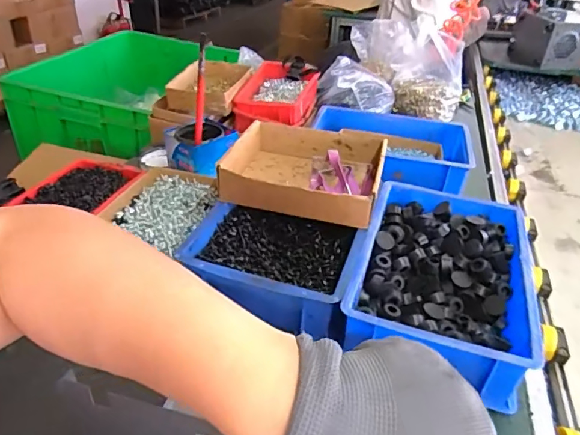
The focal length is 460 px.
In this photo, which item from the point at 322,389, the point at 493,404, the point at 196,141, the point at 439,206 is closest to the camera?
the point at 322,389

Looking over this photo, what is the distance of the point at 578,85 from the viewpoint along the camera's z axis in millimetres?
1605

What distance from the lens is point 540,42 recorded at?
164.0cm

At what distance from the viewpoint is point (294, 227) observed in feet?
2.106

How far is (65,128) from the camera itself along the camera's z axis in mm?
1118

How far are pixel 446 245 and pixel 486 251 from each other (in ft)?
0.161

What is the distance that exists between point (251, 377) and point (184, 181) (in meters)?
0.587

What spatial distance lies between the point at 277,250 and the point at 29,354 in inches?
12.19

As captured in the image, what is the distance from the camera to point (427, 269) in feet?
1.937

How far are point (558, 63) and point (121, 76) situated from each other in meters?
1.493

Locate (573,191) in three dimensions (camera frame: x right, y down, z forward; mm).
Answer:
(647, -60, 1046)

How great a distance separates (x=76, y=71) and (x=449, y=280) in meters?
1.460

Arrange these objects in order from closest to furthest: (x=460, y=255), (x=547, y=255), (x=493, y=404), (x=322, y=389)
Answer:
(x=322, y=389) < (x=493, y=404) < (x=460, y=255) < (x=547, y=255)

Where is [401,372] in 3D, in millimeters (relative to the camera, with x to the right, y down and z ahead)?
(50, 70, 206)

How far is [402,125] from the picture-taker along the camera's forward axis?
94.8 centimetres

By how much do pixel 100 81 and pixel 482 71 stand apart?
133.8 centimetres

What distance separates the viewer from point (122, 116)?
1.087 meters

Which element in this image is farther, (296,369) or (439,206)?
(439,206)

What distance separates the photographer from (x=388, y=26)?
3.730 feet

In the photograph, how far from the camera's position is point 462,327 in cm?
52.9

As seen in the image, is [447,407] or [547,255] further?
[547,255]

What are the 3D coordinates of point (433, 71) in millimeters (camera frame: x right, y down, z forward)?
(345, -350, 1099)
